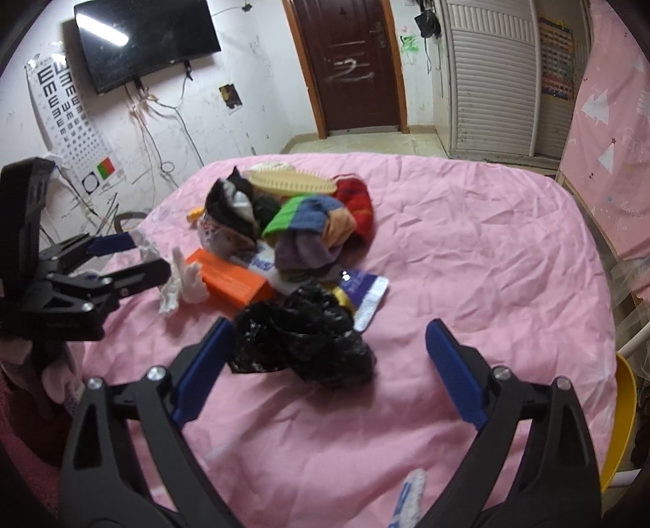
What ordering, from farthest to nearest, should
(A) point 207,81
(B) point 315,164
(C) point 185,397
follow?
(A) point 207,81 > (B) point 315,164 > (C) point 185,397

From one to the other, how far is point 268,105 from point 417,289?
2.315 m

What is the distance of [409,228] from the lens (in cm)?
19.5

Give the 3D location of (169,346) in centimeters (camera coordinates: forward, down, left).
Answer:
(15.5, 7.0, 12.3)

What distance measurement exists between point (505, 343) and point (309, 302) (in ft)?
0.369

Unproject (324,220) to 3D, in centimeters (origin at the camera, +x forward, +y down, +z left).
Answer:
(15.7, -2.3, 0.3)

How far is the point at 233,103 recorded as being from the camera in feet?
4.730

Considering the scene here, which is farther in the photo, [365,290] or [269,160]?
[269,160]

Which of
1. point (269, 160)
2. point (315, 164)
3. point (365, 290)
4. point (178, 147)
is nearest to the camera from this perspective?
point (365, 290)

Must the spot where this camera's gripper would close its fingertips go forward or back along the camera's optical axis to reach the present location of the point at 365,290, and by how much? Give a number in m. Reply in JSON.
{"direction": "forward", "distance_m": 0.029}

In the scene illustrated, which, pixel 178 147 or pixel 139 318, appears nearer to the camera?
pixel 139 318

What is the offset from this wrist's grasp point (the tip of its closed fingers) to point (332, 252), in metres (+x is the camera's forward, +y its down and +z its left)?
(0.045, -0.039, -0.001)

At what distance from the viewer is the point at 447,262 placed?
165 mm

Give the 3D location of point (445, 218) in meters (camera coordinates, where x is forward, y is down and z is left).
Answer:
(0.195, -0.032, -0.099)

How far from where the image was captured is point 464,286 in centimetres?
14.7

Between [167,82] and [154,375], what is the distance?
145.4cm

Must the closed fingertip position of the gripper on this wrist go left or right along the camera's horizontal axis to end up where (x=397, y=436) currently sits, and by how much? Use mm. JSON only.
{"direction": "right", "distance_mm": 33}

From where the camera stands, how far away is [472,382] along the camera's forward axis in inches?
2.50

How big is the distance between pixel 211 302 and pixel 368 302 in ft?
0.393

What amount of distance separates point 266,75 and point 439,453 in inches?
99.96

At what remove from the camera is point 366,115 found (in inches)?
84.73

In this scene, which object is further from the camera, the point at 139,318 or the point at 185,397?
the point at 139,318

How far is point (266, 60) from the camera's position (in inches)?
69.06

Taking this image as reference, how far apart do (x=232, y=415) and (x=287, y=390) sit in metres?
0.037

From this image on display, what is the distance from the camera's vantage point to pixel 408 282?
163mm

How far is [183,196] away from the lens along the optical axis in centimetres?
34.0

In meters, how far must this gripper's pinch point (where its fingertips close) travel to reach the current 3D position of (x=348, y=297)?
0.027
